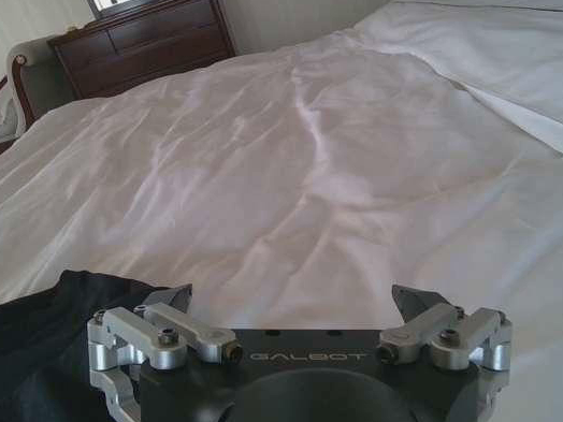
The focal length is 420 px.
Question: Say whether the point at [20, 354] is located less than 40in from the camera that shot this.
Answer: yes

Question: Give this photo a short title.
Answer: Gripper Over a Rumpled Bed

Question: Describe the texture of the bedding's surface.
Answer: The bedding is covered in soft wrinkles and creases.

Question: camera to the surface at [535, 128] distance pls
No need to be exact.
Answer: around 18in

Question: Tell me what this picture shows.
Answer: A robot gripper reaches over a bed with wrinkled white bedding, with a black cloth at the lower left and a dark wooden chest of drawers in the background.

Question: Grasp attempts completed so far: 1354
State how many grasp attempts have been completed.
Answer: So far, 1354 grasp attempts have been completed.

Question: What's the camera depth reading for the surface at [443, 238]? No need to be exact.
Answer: around 14in

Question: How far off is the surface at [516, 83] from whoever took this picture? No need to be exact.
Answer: around 20in

